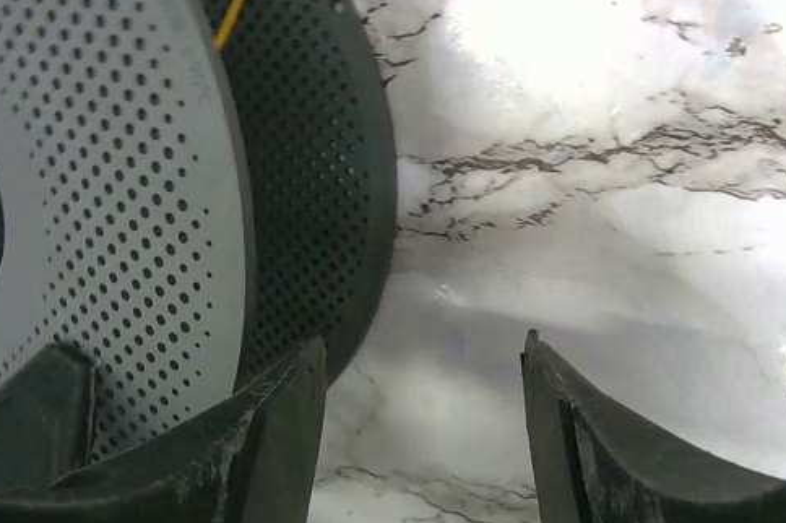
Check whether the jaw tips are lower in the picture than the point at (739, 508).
no

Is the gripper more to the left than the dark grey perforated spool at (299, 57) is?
no

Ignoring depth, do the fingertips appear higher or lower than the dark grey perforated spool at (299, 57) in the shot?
lower

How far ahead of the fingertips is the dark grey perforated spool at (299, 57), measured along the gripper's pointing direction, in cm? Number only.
8.1

